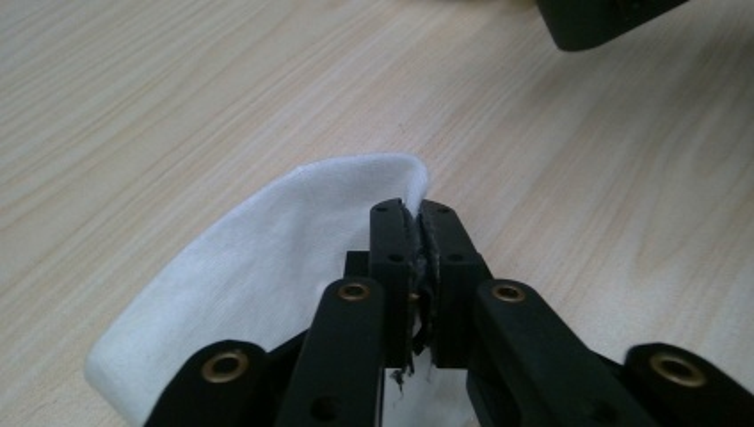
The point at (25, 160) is 0 mm above the table.
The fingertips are 20 mm off the table.
